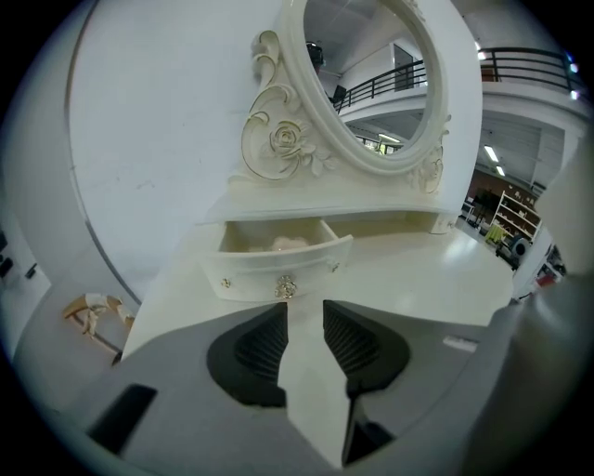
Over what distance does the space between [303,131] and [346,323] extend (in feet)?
1.019

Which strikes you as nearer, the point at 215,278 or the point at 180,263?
the point at 215,278

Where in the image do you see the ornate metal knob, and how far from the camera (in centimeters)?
[286, 288], 17.0 centimeters

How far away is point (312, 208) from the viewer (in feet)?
0.663

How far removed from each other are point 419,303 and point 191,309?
336 millimetres

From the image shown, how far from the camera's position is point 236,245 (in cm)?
22.0

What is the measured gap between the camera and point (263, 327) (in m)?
0.068

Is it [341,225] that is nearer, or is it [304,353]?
[304,353]

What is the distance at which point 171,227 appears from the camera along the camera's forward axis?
0.313 meters

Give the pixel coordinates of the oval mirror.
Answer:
(371, 84)

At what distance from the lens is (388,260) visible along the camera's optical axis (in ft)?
0.845

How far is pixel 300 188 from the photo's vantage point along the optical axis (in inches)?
11.85

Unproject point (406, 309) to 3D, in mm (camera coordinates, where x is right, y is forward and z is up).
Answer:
(159, 165, -106)

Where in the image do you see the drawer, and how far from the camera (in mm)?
(277, 271), 152 mm

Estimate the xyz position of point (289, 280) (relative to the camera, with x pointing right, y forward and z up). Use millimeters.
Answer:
(-12, 164, -51)

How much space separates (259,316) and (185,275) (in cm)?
20.7

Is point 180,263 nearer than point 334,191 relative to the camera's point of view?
Yes

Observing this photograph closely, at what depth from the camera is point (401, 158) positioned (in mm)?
314

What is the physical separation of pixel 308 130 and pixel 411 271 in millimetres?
348

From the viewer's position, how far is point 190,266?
21.5 cm
